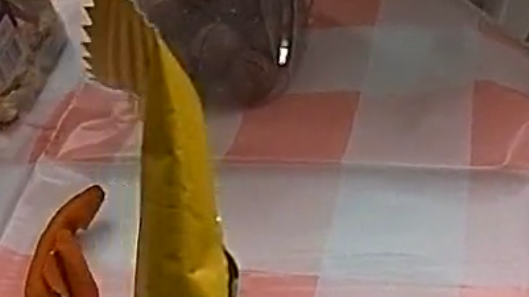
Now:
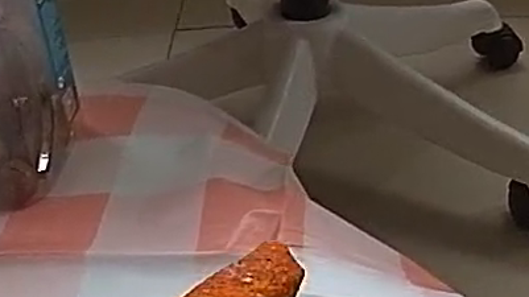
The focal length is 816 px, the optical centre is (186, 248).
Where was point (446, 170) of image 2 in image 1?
out of view
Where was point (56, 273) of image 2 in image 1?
[305, 185]
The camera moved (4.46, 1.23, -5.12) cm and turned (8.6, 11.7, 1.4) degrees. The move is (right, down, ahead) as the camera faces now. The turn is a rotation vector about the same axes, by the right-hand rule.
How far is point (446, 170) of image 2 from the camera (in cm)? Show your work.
Same point in image 1: out of view, so can't triangulate
Depth ≈ 83.0 cm
